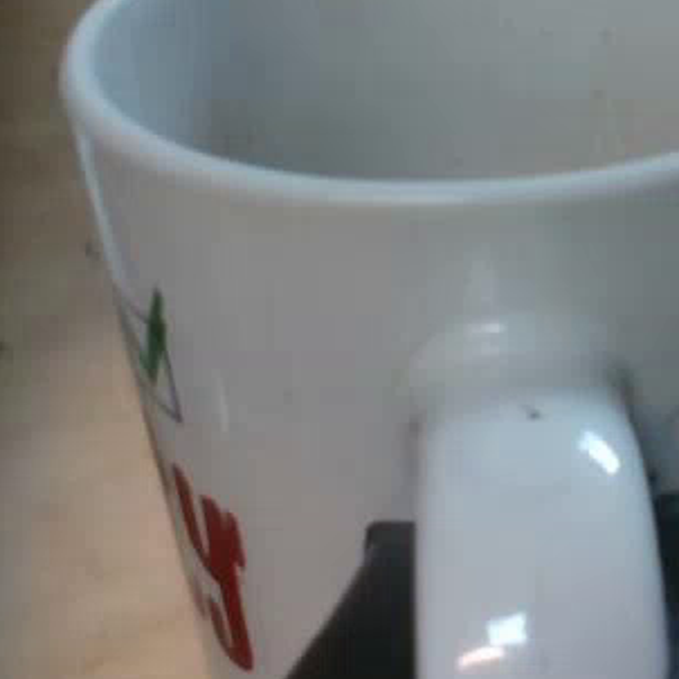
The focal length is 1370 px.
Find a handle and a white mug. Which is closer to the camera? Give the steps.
Handle: pixel (536, 554), depth ≈ 9.2 cm
White mug: pixel (486, 189), depth ≈ 11.6 cm
Comparison: 9.2 < 11.6
Closer: handle
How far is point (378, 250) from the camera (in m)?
0.117
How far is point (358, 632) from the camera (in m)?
0.087
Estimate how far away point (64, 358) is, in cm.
26.8
